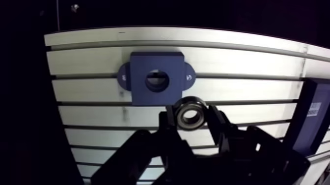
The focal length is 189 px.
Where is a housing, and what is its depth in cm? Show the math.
Location: (139, 81)
Edges: (117, 78), (195, 78)
Span in the image = 195 - 117 = 78 px
Real span ≈ 11.9 cm
Depth = focal length × real span / span in the image = 189 × 11.9 / 78 = 28.8 cm
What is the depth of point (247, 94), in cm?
31.0
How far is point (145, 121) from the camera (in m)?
0.325
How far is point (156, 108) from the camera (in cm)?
31.6
